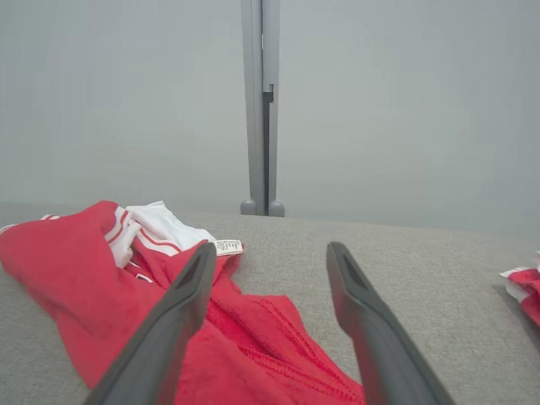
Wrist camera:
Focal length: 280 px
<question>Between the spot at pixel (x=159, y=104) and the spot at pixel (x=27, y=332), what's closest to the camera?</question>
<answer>the spot at pixel (x=27, y=332)</answer>
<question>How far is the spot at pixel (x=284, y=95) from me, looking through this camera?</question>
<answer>60.1 centimeters</answer>
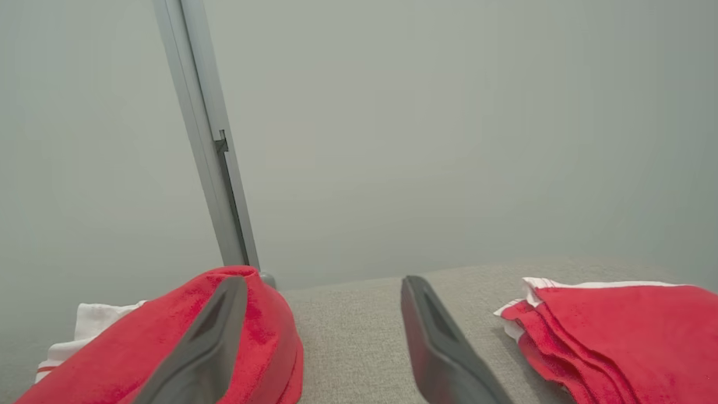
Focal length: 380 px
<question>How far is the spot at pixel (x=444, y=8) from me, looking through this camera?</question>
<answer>61.5 centimeters</answer>
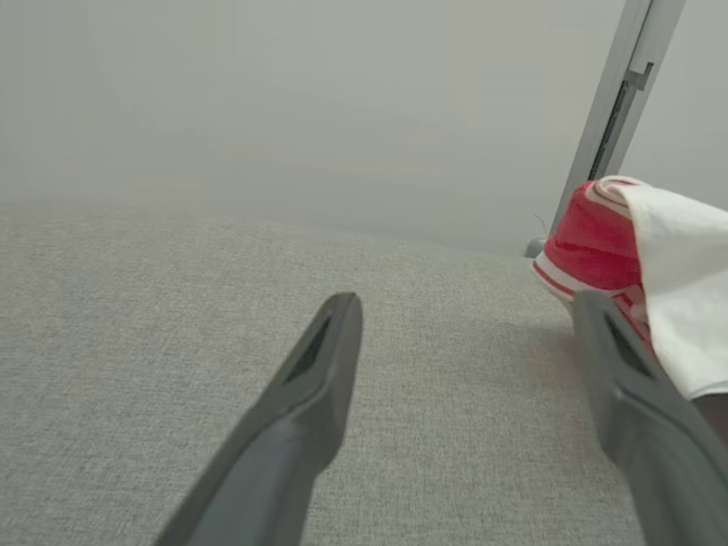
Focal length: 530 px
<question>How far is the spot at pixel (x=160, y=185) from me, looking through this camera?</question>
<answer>76.2 centimeters</answer>
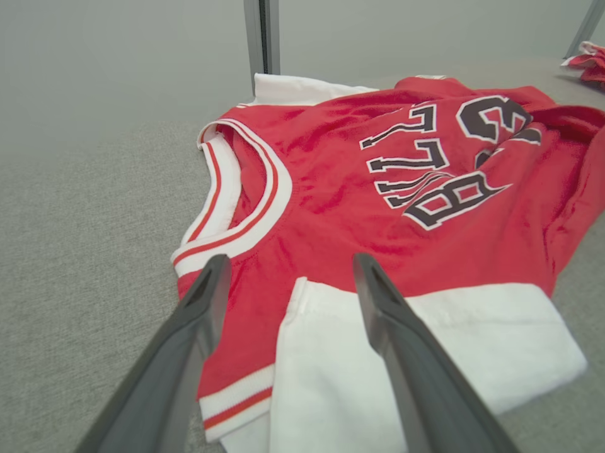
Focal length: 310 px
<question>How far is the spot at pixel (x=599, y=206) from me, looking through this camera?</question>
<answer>19.5 centimeters</answer>
